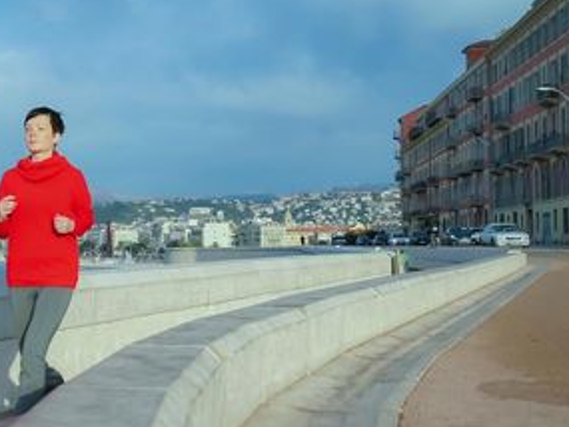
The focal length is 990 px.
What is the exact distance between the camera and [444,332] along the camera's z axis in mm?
11875

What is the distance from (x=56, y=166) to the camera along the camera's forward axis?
547cm

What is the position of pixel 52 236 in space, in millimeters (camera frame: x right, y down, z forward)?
(-1278, 129, 5395)

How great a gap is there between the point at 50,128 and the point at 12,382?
2.09m

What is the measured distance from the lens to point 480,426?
619 centimetres

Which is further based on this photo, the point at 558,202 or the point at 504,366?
the point at 558,202

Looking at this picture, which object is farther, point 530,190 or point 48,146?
point 530,190

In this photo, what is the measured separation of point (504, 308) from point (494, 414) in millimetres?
9178

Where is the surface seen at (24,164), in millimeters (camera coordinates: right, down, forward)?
(-1463, -274, 5481)

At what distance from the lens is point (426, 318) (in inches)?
548

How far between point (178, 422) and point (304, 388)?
3578 mm

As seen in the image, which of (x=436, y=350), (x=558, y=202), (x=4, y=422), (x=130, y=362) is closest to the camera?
(x=130, y=362)

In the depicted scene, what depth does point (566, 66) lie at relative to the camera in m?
67.7

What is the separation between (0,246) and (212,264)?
3321 cm

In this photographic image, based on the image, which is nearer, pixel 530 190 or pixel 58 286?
pixel 58 286

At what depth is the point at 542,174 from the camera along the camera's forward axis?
251 ft

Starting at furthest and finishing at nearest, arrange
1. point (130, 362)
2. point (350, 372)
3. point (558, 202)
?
point (558, 202) > point (350, 372) > point (130, 362)

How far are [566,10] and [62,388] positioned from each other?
6752cm

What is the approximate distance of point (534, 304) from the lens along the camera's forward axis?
53.4 ft

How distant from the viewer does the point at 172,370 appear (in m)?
4.41

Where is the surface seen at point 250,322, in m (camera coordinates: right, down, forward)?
(-0.22, 0.69, 6.34)

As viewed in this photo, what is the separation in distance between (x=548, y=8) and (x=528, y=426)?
2732 inches

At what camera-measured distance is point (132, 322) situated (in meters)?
8.60
